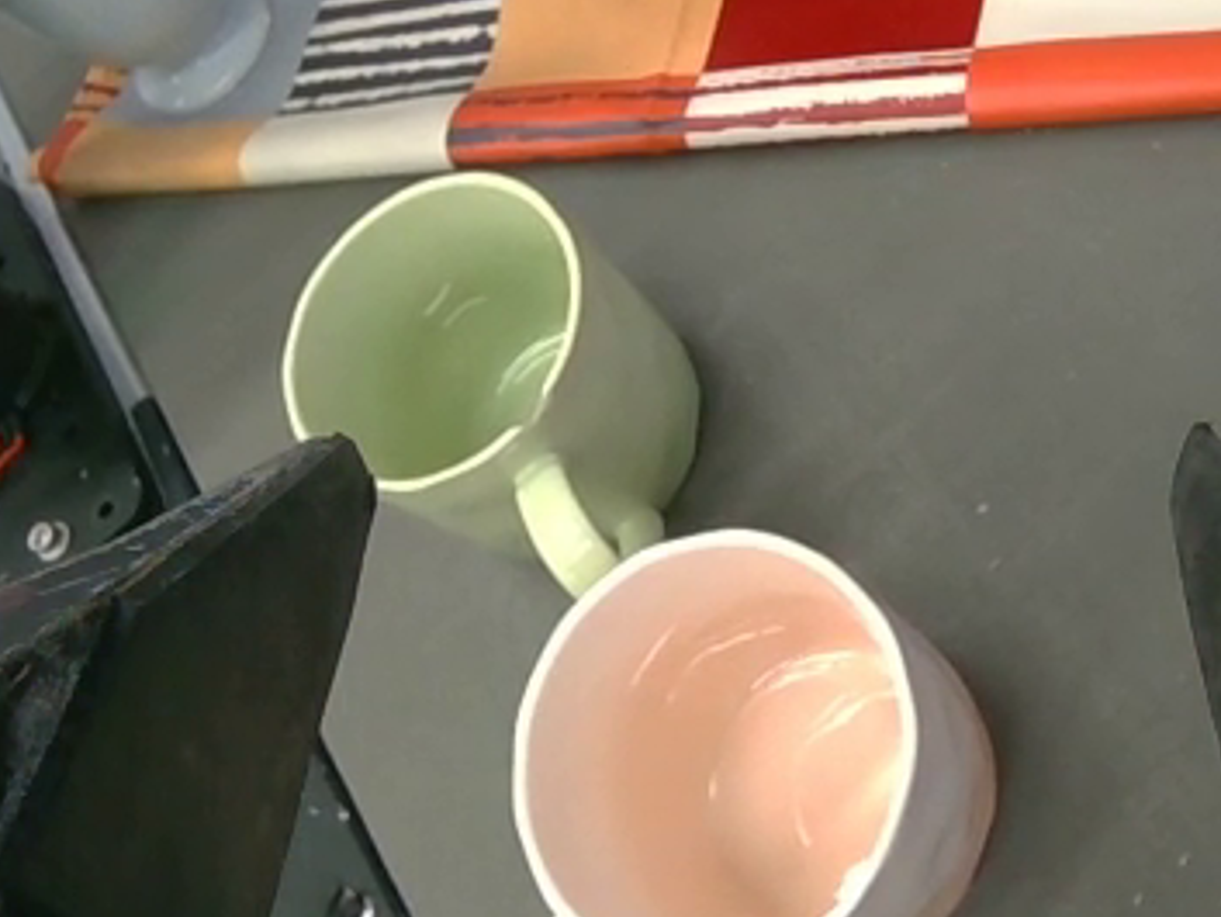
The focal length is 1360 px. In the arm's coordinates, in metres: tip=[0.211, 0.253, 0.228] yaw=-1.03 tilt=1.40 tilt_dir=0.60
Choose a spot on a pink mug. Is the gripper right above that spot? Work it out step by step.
Pink mug: at (738, 776)
Spot straight below the gripper: (1071, 784)
Error right in the image ~ -0.082 m
Error up in the image ~ 0.005 m
Image right, in the arm's axes = (cos(yaw), sin(yaw)) = (cos(-1.03), sin(-1.03)) = (0.515, -0.857)
Image up, in the arm's axes = (-sin(yaw), cos(yaw)) = (0.857, 0.515)
Move = error right * image right + error up * image up = -0.082 * (0.515, -0.857) + 0.005 * (0.857, 0.515) = (-0.038, 0.073) m
Target = tip + move = (0.211, 0.253) + (-0.038, 0.073) = (0.173, 0.326) m
Distance to move = sqrt((-0.038)**2 + 0.073**2) = 0.082 m
Lined up (within 0.02 m)? 0.082 >= 0.02, so no
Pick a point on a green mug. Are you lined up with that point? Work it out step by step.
Green mug: at (444, 354)
Spot straight below the gripper: (1071, 784)
Error right in the image ~ -0.165 m
Error up in the image ~ 0.124 m
Image right, in the arm's axes = (cos(yaw), sin(yaw)) = (cos(-1.03), sin(-1.03)) = (0.515, -0.857)
Image up, in the arm's axes = (-sin(yaw), cos(yaw)) = (0.857, 0.515)
Move = error right * image right + error up * image up = -0.165 * (0.515, -0.857) + 0.124 * (0.857, 0.515) = (0.021, 0.205) m
Target = tip + move = (0.211, 0.253) + (0.021, 0.205) = (0.232, 0.458) m
Distance to move = sqrt(0.021**2 + 0.205**2) = 0.206 m
Lined up (within 0.02 m)? 0.206 >= 0.02, so no
